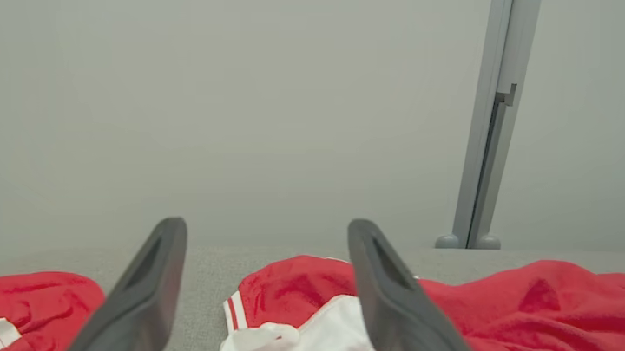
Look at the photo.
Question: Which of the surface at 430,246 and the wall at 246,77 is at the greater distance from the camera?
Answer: the surface at 430,246

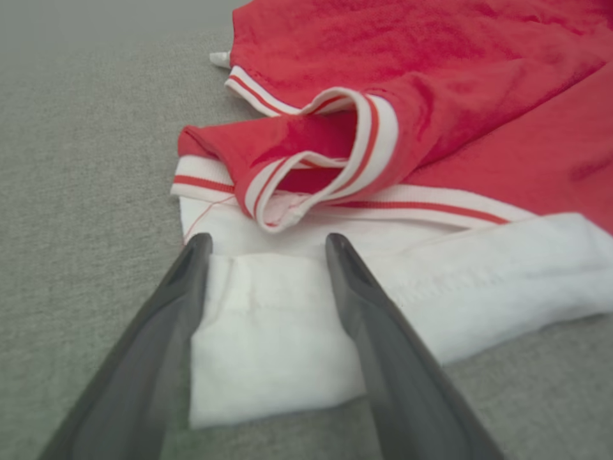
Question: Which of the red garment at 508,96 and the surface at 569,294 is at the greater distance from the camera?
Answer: the red garment at 508,96

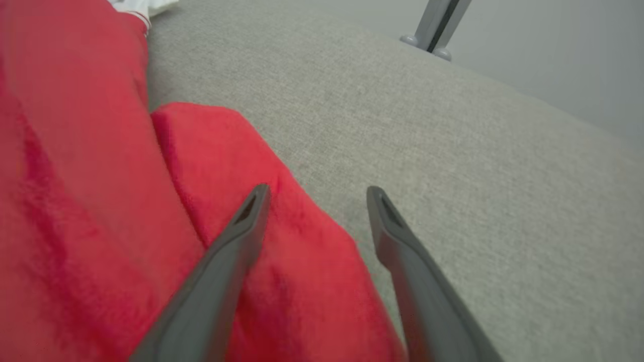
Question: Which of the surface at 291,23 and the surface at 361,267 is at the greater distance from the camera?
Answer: the surface at 291,23

